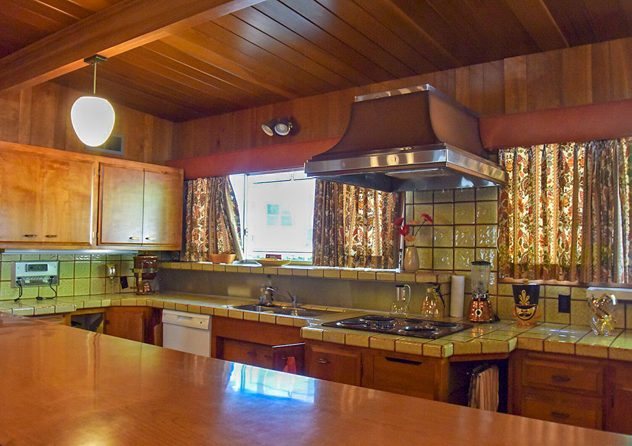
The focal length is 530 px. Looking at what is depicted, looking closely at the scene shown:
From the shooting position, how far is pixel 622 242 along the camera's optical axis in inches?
117

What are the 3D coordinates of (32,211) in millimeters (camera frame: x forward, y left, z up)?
(3900, 2076, 83)

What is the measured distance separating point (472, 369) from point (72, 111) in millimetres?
2720

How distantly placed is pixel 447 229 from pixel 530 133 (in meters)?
0.79

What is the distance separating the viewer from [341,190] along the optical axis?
404cm

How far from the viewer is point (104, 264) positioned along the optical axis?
476 cm

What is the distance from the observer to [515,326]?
10.2ft

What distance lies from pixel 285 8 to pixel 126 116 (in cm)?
259

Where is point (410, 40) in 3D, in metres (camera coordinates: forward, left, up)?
(3.11, -0.55, 1.07)

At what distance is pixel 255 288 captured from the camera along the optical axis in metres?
4.48

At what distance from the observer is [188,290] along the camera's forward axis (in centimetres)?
496

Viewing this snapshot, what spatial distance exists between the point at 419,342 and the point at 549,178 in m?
1.38

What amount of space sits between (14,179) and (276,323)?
2.15 m

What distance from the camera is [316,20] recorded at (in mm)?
2900

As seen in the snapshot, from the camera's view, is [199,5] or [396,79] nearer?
[199,5]

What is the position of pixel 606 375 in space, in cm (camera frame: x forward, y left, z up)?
(248, -135, -71)

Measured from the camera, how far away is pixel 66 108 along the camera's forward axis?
4.39 metres

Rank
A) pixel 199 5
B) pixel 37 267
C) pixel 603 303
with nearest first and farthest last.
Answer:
pixel 199 5 → pixel 603 303 → pixel 37 267

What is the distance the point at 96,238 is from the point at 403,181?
2497 millimetres

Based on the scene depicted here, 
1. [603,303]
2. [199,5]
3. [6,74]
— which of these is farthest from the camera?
[6,74]

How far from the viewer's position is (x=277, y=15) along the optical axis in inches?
112

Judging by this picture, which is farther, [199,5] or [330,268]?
[330,268]

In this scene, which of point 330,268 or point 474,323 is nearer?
point 474,323
